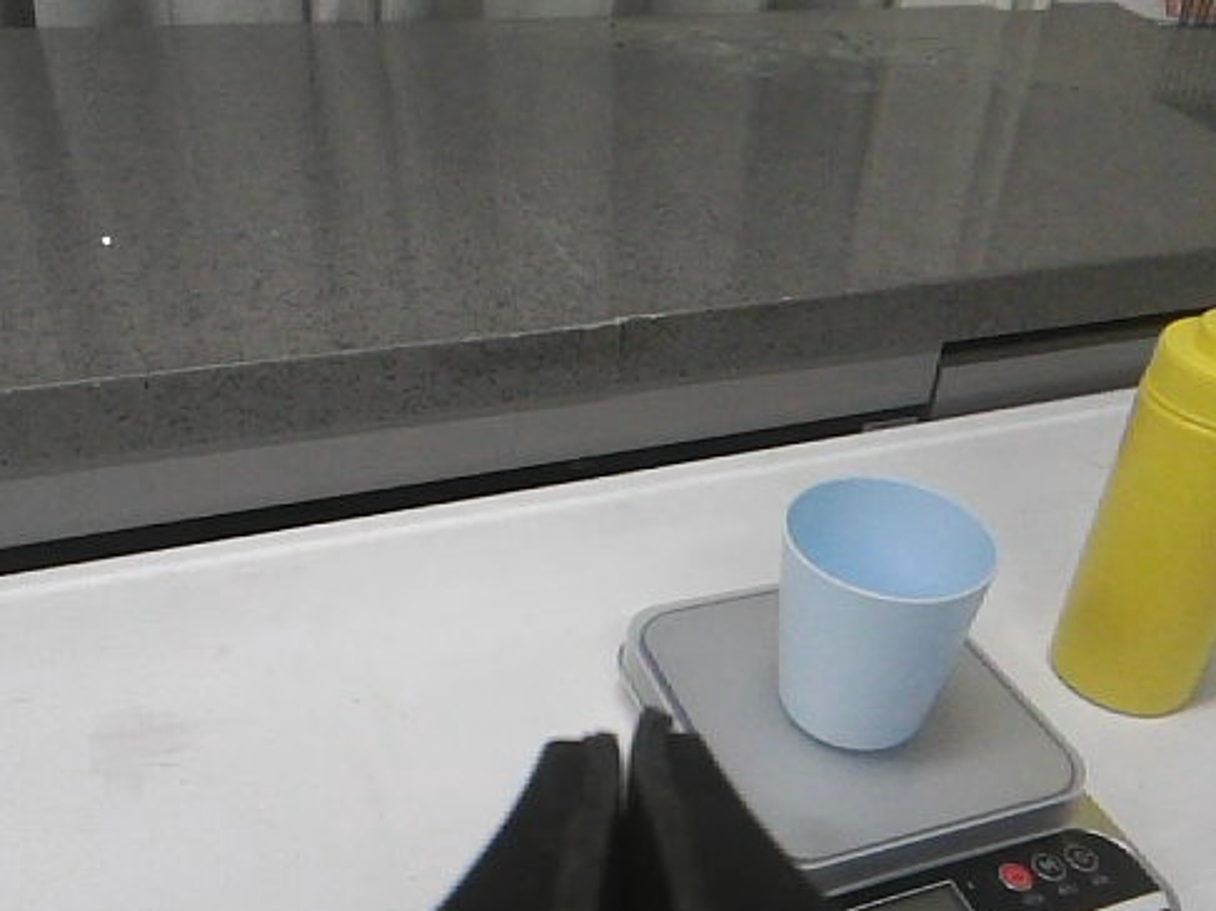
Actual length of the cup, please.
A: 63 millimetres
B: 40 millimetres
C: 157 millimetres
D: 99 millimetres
D: 99 millimetres
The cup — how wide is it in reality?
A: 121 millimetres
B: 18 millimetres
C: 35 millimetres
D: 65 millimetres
D: 65 millimetres
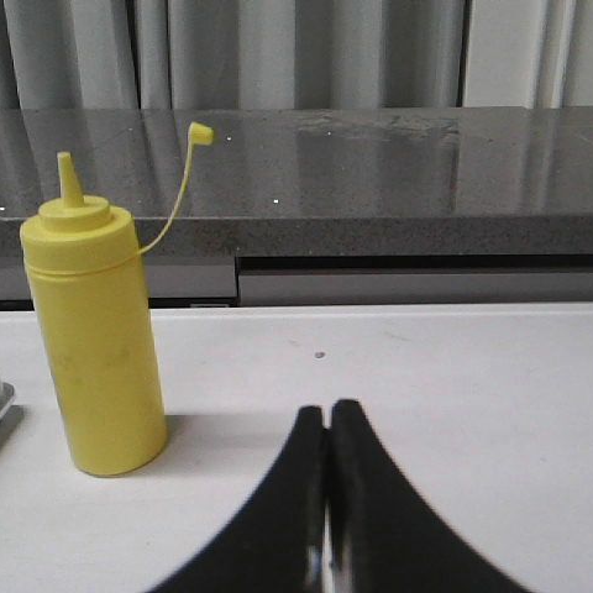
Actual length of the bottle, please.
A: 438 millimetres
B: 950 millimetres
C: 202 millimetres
C: 202 millimetres
